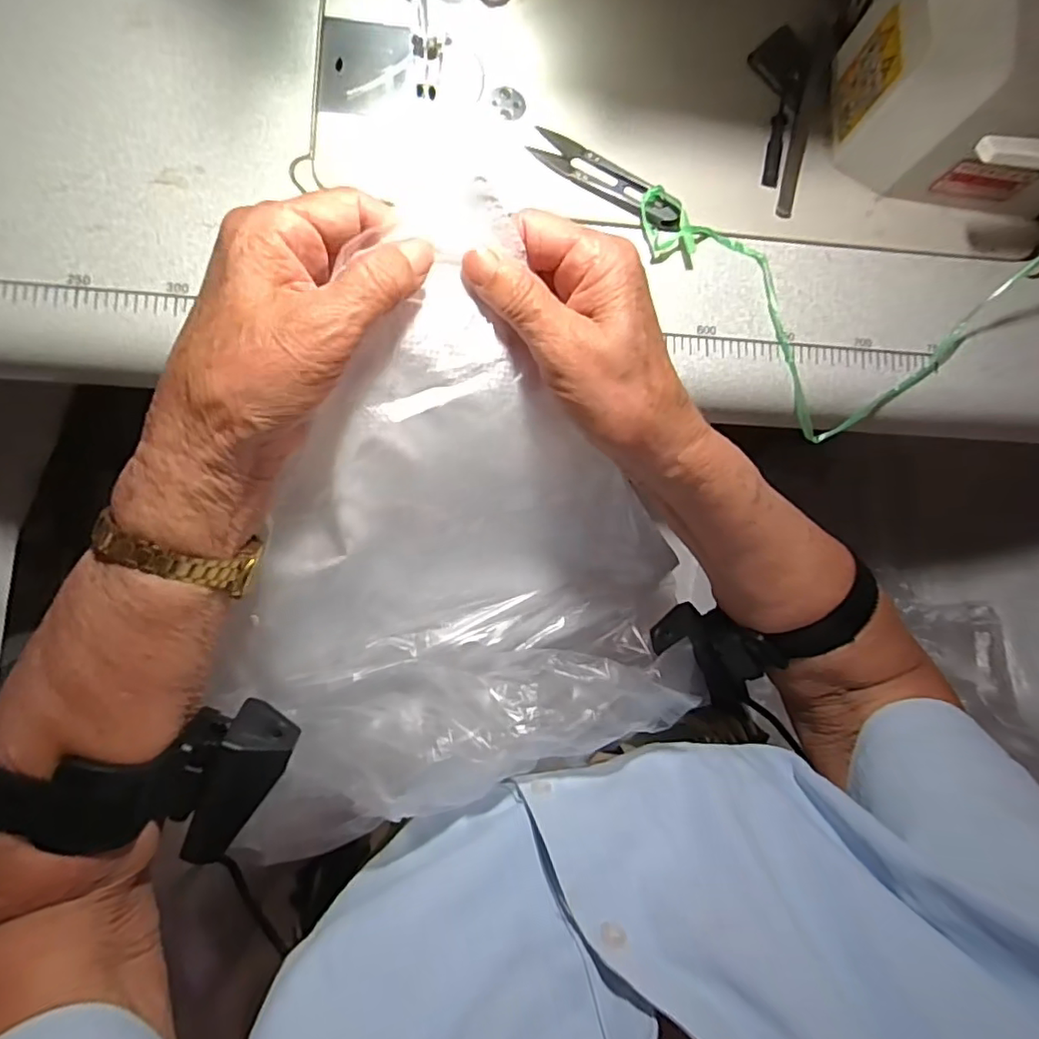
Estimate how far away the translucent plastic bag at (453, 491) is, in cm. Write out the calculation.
Edges: (457, 195), (457, 804)
Real span ≈ 29.8 cm
Span in pixels = 804 - 195 = 609 px
Focal length ≈ 590 px
Depth = focal length × real span / span in pixels = 590 × 29.8 / 609 = 28.9 cm
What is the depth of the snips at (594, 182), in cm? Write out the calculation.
Edges: (528, 146), (678, 229)
Real span ≈ 10.4 cm
Span in pixels = √((678 - 528)² + (229 - 146)²) = 171 px
Depth = focal length × real span / span in pixels = 590 × 10.4 / 171 = 35.9 cm
